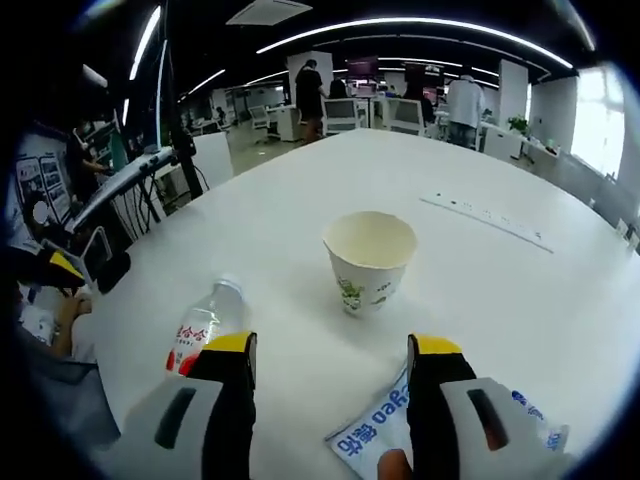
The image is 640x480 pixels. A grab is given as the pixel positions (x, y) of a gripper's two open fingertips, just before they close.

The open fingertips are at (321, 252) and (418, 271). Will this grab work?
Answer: Yes

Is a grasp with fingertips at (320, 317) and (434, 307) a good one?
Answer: No

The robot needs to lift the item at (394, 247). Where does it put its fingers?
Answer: [[316, 259], [419, 268]]

